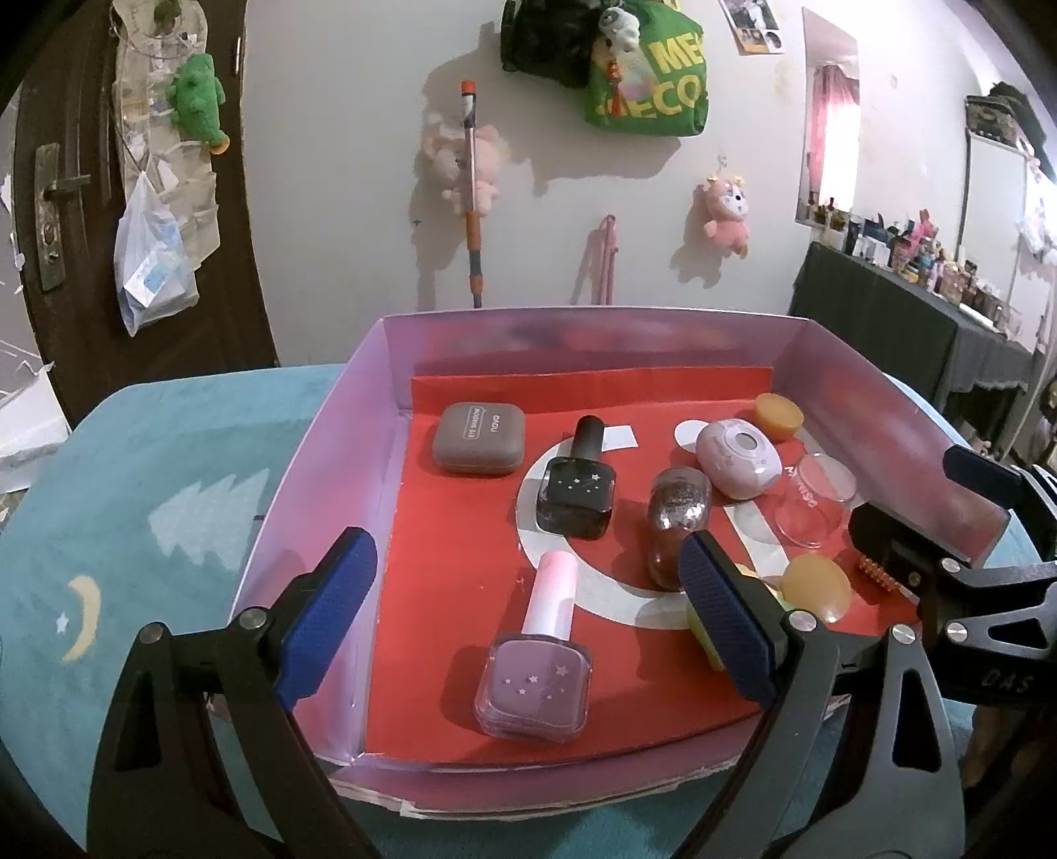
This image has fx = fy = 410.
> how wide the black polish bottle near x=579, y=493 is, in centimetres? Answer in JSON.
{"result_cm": 3.3}
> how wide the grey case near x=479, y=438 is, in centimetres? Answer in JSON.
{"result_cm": 4.9}
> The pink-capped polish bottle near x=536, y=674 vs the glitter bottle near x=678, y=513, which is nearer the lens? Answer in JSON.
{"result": "pink-capped polish bottle"}
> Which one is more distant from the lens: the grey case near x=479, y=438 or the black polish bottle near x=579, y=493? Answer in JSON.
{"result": "grey case"}
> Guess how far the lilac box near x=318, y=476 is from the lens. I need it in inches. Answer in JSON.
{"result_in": 5.3}
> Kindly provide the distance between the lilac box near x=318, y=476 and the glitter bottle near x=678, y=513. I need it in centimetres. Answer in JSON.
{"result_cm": 14.7}
